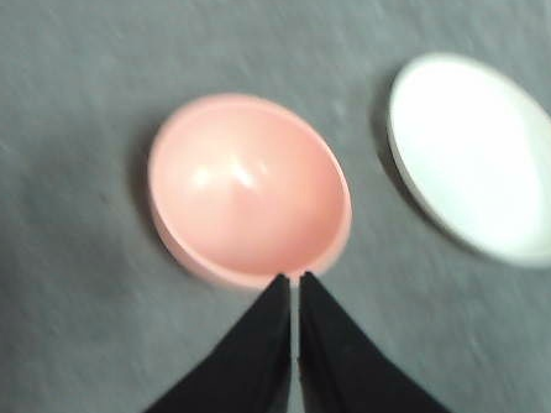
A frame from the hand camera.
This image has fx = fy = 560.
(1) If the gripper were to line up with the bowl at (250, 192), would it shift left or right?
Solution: left
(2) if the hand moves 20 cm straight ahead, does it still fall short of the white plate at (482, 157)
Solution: Yes
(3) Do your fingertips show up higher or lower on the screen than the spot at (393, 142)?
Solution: Lower
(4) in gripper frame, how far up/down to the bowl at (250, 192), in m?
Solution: down: 0.082
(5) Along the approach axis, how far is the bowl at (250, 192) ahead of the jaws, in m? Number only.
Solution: 0.235
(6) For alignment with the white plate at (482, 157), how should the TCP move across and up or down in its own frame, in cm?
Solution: right: 16.4; down: 10.5
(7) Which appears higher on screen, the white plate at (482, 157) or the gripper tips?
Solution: The white plate at (482, 157)
